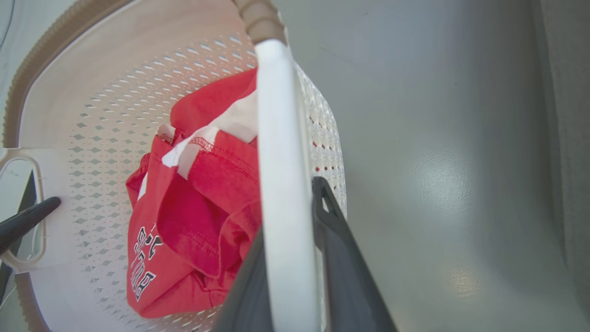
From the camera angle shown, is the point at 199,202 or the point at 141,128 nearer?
the point at 199,202

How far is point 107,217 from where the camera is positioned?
0.232 meters

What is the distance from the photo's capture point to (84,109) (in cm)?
19.3

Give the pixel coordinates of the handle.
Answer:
[284, 138]

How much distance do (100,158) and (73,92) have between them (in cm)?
7.6

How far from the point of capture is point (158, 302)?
0.532 feet

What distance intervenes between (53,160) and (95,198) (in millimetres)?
52

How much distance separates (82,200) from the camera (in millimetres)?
220

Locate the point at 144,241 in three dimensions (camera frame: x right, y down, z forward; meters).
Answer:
(-0.115, 0.058, 0.169)

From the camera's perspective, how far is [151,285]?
0.161 meters

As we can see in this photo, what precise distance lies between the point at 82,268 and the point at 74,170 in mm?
95

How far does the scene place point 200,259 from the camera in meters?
0.147

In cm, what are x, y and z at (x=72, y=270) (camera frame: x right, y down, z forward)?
(-21.1, 9.9, 20.2)

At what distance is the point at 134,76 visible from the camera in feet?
0.614

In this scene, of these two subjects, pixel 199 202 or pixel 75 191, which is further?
pixel 75 191

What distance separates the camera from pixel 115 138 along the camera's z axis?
0.227 meters

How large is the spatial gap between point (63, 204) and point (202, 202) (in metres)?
0.168
